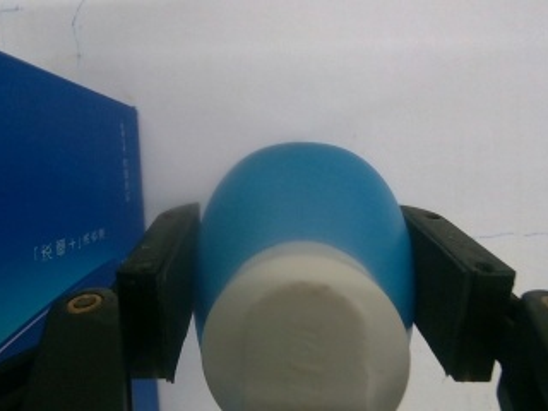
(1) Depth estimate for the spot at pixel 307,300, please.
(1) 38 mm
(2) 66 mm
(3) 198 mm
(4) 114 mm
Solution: (2)
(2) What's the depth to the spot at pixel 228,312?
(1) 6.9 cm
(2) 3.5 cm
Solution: (1)
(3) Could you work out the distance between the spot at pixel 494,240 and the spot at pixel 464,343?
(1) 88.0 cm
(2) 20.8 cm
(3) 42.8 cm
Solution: (2)
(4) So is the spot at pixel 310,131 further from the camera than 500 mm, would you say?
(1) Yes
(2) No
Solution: (2)
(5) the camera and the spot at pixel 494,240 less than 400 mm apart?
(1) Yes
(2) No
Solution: (1)
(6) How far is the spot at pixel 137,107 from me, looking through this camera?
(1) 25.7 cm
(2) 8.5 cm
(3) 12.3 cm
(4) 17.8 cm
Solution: (1)
